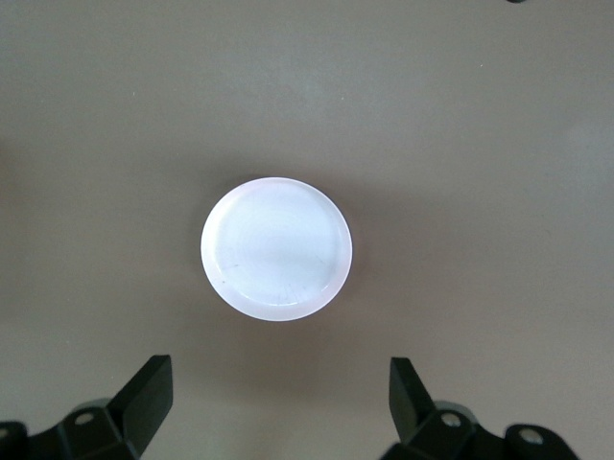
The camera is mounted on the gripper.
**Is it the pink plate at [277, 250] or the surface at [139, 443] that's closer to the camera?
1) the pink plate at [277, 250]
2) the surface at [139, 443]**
2) the surface at [139, 443]

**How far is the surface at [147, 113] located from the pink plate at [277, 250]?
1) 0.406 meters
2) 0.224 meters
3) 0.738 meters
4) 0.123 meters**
2) 0.224 meters

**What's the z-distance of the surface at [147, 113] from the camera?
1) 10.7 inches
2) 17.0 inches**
2) 17.0 inches

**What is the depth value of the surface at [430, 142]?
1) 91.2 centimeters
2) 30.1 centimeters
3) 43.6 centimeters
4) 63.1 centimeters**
3) 43.6 centimeters

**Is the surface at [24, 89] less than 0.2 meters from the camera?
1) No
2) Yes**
1) No

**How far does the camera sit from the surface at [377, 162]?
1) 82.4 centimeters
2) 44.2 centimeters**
2) 44.2 centimeters

